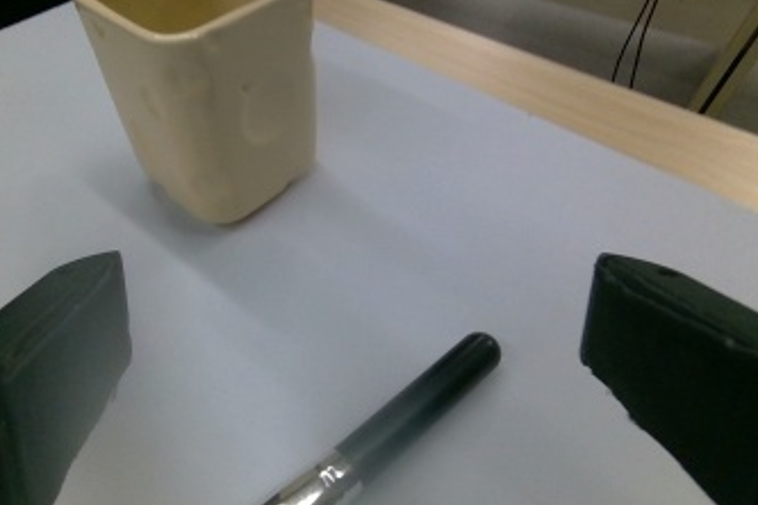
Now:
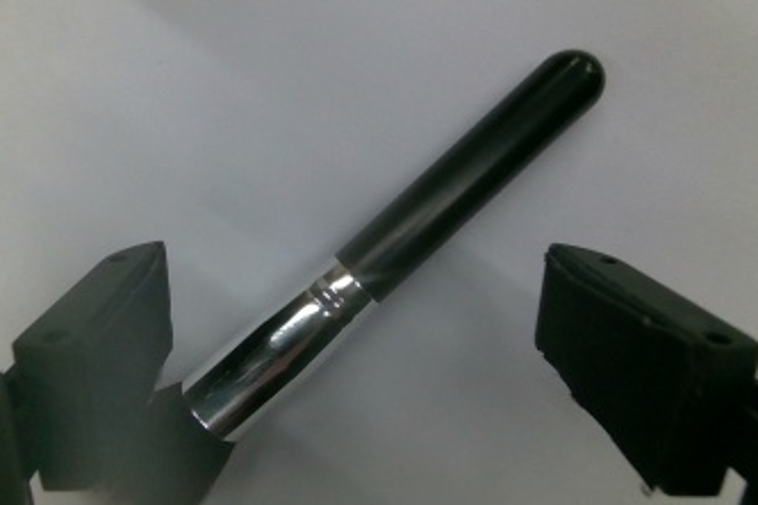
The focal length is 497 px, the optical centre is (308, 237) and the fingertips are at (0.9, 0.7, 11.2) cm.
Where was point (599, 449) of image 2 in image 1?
out of view
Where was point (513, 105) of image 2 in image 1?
[446, 360]
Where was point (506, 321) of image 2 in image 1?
out of view
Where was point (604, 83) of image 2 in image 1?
[500, 353]
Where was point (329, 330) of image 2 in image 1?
[325, 503]
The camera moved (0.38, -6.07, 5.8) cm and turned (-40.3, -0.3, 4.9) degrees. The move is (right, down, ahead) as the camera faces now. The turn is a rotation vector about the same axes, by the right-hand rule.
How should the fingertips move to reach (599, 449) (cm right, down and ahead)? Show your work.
Match in image 1: out of view, so can't triangulate
Estimated depth ≈ 13.0 cm
Right of the camera = (x - centre x) · depth / focal length = (599 - 308) · 13.0 / 497 = 7.6 cm
Down from the camera = (y - centre y) · depth / focal length = (449 - 237) · 13.0 / 497 = 5.5 cm
Offset = (right, down, depth) - fingertips = (7.6, 5.5, 13.0) - (0.9, 0.7, 11.2) = (6.7, 4.8, 1.8) cm
Would the fingertips close on that exact spot? no
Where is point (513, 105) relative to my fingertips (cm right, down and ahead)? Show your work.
Match in image 1: (446, 360)
Lens distortion: small
With the camera's turn undone = (446, 360) rotated by (40.3, 0.3, -4.9) degrees = (456, -24)
Parallax in y = -24 - 105 = -129 px
Pixels from centre = -24 - 237 = -261 px
Depth = (focal length · move down - pixels from centre · move ahead) / parallax = (497 · (-6.07) - (-261) · 5.8) / (-129) = (-3016.79 - (-1513.8)) / (-129) = -1502.99 / (-129) = 11.7 cm
Right of the camera = (x - centre x) · depth / focal length = (513 - 308) · 11.7 / 497 = 4.8 cm
Down from the camera = (y - centre y) · depth / focal length = (105 - 237) · 11.7 / 497 = -3.1 cm
Offset = (right, down, depth) - fingertips = (4.8, -3.1, 11.7) - (0.9, 0.7, 11.2) = (3.9, -3.8, 0.5) cm
Would the fingertips close on that exact spot? no
